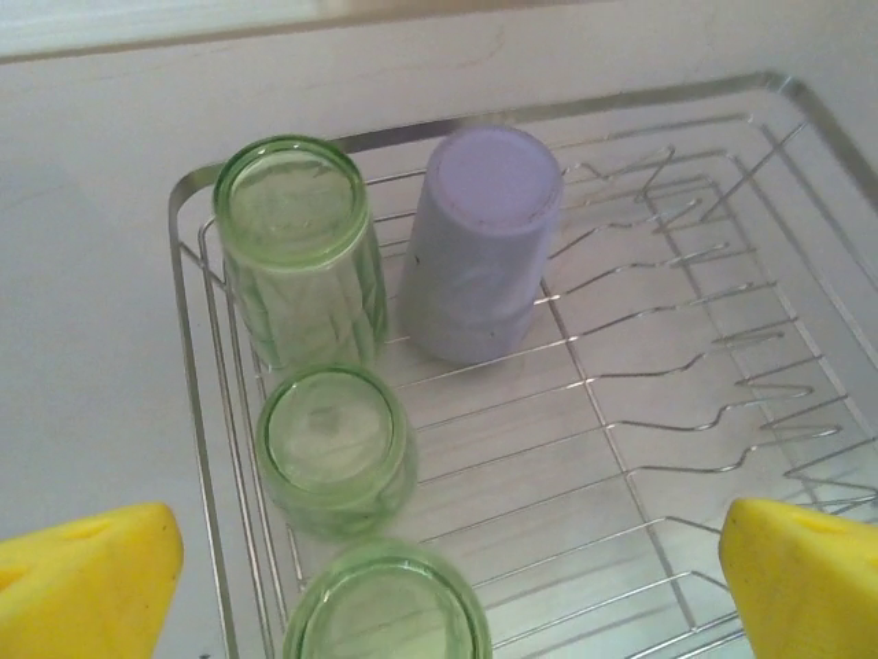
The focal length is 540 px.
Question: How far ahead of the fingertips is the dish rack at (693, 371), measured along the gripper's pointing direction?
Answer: Estimated 26.0 centimetres.

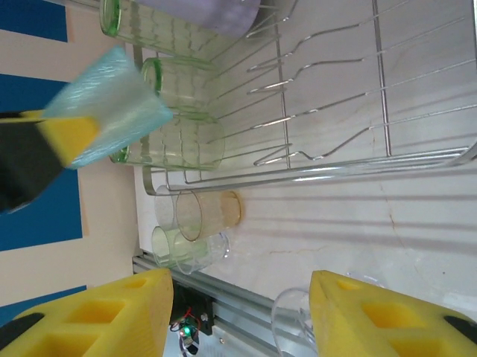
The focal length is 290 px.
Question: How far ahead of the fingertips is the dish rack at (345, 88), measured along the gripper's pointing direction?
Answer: Estimated 23.2 centimetres.

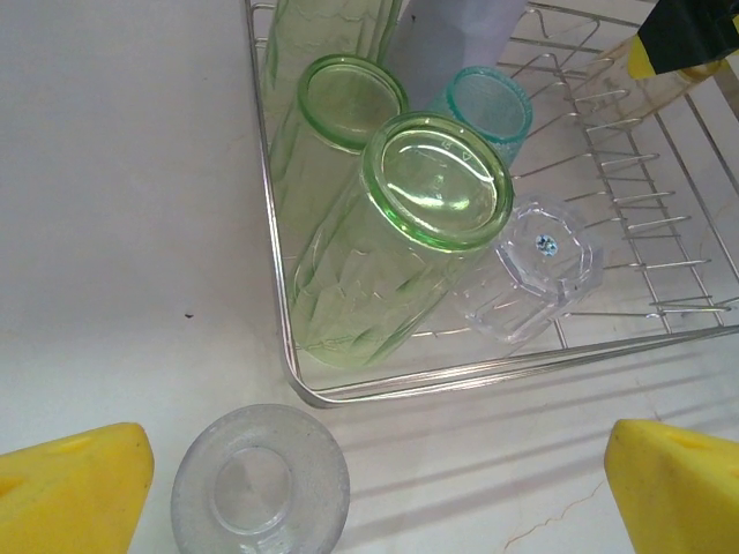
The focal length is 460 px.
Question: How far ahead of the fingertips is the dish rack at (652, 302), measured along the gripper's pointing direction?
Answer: Estimated 28.0 centimetres.

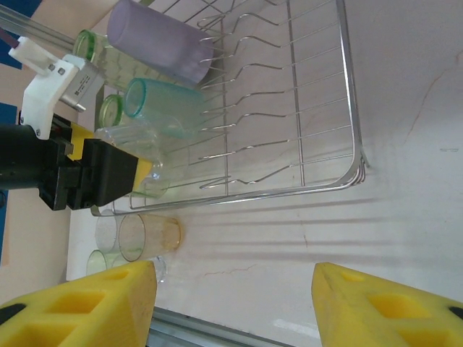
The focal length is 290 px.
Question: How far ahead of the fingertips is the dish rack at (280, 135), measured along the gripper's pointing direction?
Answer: Estimated 27.8 centimetres.

